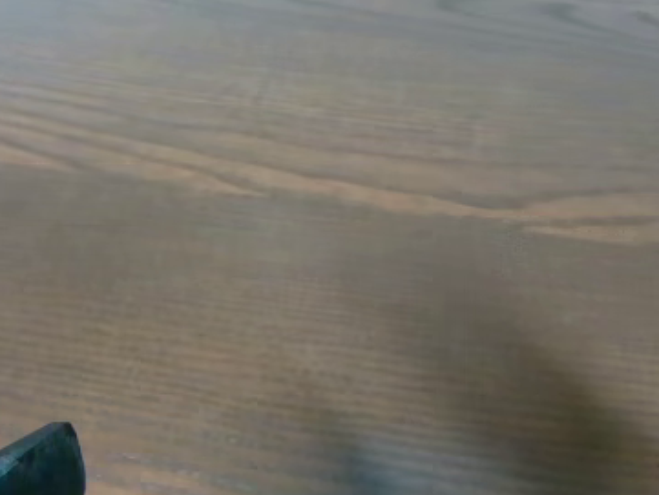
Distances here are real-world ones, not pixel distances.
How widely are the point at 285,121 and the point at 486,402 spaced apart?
8.43 inches

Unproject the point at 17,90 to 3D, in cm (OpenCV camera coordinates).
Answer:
(-19.8, -10.0, 39.0)

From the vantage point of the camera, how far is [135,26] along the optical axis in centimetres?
44.9

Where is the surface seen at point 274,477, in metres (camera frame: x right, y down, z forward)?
(-0.020, 0.085, 0.220)

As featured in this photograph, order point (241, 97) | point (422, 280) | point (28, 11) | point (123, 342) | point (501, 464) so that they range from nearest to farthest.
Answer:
1. point (501, 464)
2. point (123, 342)
3. point (422, 280)
4. point (241, 97)
5. point (28, 11)

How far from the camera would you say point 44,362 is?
0.834ft

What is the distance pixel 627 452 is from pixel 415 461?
8.5 cm

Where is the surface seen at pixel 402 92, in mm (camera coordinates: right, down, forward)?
(49, -104, 395)

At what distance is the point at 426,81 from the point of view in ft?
1.332

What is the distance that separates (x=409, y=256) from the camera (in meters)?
0.296

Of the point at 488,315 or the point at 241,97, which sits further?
the point at 241,97

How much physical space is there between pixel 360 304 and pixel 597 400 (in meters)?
0.111

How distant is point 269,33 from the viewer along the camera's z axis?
17.51 inches

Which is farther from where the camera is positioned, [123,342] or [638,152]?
[638,152]

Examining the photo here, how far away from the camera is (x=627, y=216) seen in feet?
1.039

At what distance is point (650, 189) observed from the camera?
333mm

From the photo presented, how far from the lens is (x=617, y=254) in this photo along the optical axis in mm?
297

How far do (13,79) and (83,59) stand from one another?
4.5cm

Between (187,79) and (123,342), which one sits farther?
(187,79)

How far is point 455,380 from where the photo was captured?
9.74 inches

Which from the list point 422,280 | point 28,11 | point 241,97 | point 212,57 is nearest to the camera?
point 422,280

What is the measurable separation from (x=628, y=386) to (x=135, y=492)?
0.663 feet

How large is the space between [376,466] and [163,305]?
0.120m
